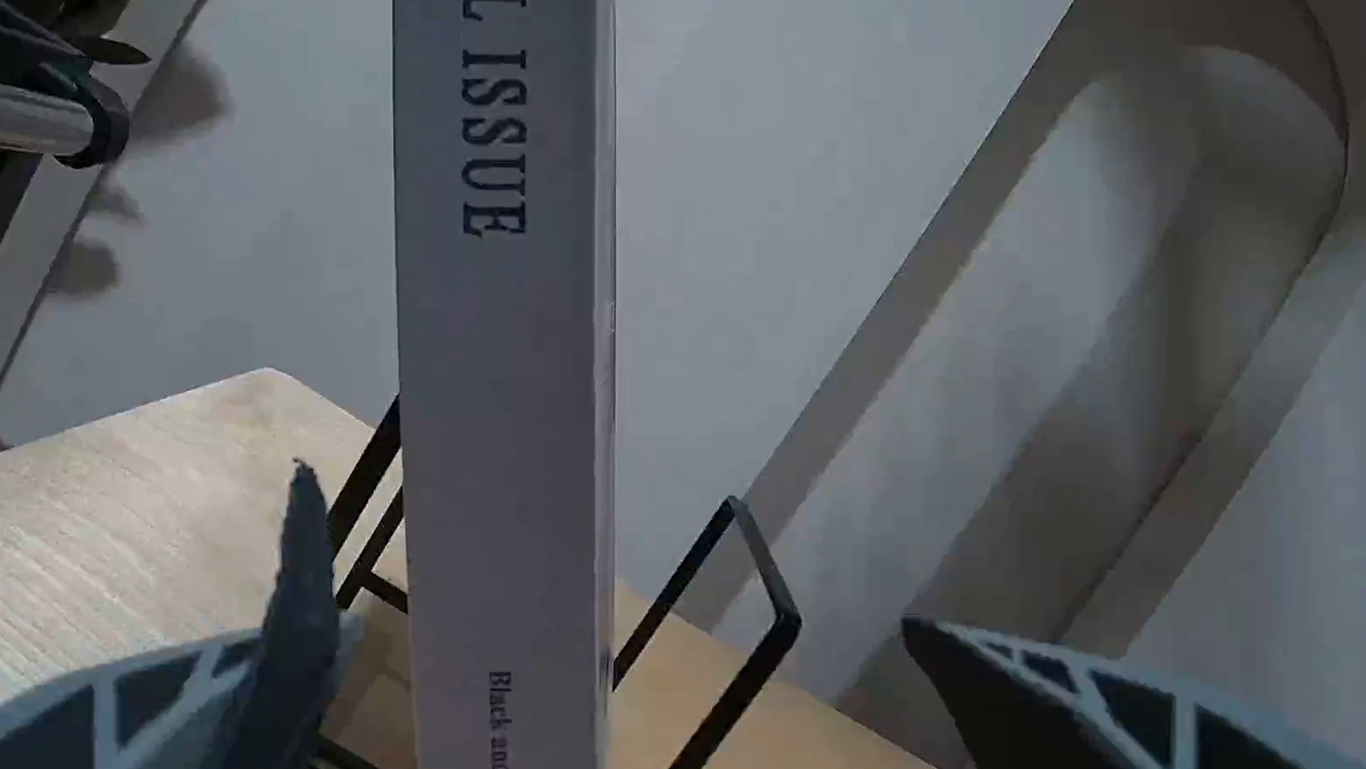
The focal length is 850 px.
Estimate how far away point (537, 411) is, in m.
0.162
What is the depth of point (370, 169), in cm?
151.5
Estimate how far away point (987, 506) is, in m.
1.662
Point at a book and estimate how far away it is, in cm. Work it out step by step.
Position in the image: (505, 112)
Edge pixels: (398, 308), (613, 305)
Size in pixels = sqrt((613 - 398)**2 + (308 - 305)**2) = 215 px
True size ~ 4.1 cm
Distance from the camera = focal length * true size / size in pixels = 850 * 4.1 / 215 = 16.2 cm
